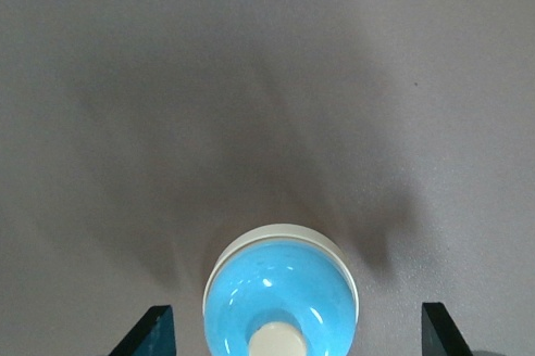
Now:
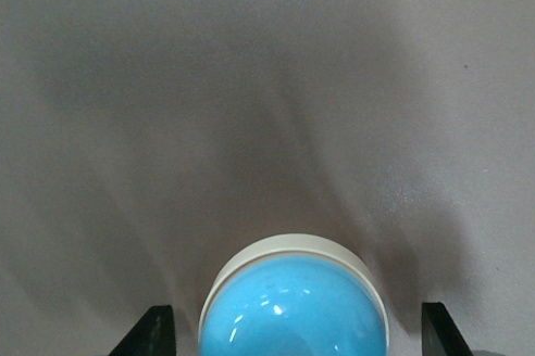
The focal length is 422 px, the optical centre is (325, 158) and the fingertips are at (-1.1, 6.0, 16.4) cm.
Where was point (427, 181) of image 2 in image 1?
[388, 178]
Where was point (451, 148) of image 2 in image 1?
[407, 150]
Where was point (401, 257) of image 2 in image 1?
[370, 240]
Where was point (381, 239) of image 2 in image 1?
[352, 226]
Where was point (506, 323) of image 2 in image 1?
[457, 294]
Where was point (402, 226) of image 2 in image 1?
[369, 214]
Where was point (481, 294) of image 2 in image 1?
[435, 270]
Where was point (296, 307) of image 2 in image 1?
[281, 281]
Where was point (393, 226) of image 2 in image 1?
[361, 215]
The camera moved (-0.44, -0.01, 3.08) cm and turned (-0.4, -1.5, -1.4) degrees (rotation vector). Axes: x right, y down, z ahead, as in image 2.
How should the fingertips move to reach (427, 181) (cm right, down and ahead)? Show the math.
Same point in image 1: (388, 178)
Lens distortion: small
With the camera's turn undone = (388, 178) rotated by (0.4, 1.5, 1.4) degrees = (399, 177)
Parallax in x = 399 - 427 = -28 px
Pixels from centre = 399 - 325 = 74 px
Depth = (focal length * move right - pixels from centre * move ahead) / parallax = (422 * (-0.44) - 74 * 3.08) / (-28) = (-185.68 - 227.92) / (-28) = -413.6 / (-28) = 14.8 cm
Right of the camera = (x - centre x) * depth / focal length = (427 - 325) * 14.8 / 422 = 3.6 cm
Down from the camera = (y - centre y) * depth / focal length = (181 - 158) * 14.8 / 422 = 0.8 cm
Offset = (right, down, depth) - fingertips = (3.6, 0.8, 14.8) - (-1.1, 6.0, 16.4) = (4.7, -5.2, -1.6) cm
Is that point where the fingertips would close? no
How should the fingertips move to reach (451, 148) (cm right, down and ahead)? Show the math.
Same point in image 1: (407, 150)
Lens distortion: small
With the camera's turn undone = (407, 150) rotated by (0.4, 1.5, 1.4) degrees = (419, 149)
Parallax in x = 419 - 451 = -32 px
Pixels from centre = 419 - 325 = 94 px
Depth = (focal length * move right - pixels from centre * move ahead) / parallax = (422 * (-0.44) - 94 * 3.08) / (-32) = (-185.68 - 289.52) / (-32) = -475.2 / (-32) = 14.8 cm
Right of the camera = (x - centre x) * depth / focal length = (451 - 325) * 14.8 / 422 = 4.4 cm
Down from the camera = (y - centre y) * depth / focal length = (148 - 158) * 14.8 / 422 = -0.4 cm
Offset = (right, down, depth) - fingertips = (4.4, -0.4, 14.8) - (-1.1, 6.0, 16.4) = (5.5, -6.4, -1.6) cm
Is that point where the fingertips would close? no
